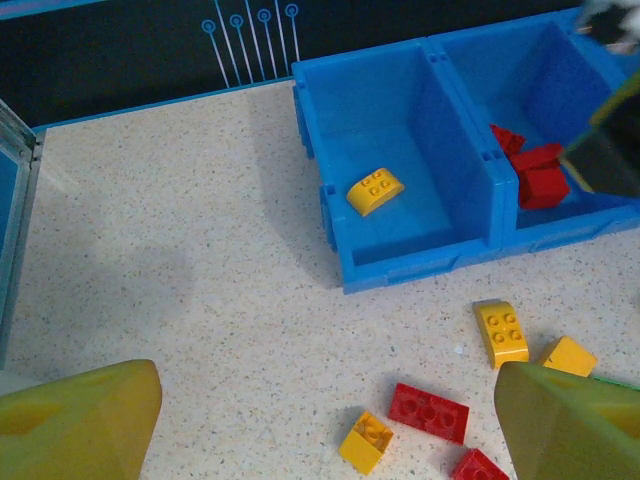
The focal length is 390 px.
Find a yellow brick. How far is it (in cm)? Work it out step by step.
Position in the image: (503, 337)
Edge pixels: (482, 338), (519, 326)
Apparent span = √((519 − 482)² + (338 − 326)²) = 39 px
Real span ≈ 3.5 cm
Distance from the camera = focal length × real span / apparent span = 390 × 3.5 / 39 = 35.0 cm
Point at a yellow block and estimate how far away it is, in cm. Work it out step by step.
Position in the image: (374, 190)
Edge pixels: (353, 205), (394, 177)
Apparent span = √((394 − 353)² + (205 − 177)²) = 50 px
Real span ≈ 5.8 cm
Distance from the camera = focal length × real span / apparent span = 390 × 5.8 / 50 = 45.2 cm
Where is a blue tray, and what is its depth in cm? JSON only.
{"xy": [410, 107], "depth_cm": 48.0}
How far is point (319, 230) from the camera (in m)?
0.45
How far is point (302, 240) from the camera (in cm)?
44.4
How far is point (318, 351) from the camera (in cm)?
38.5
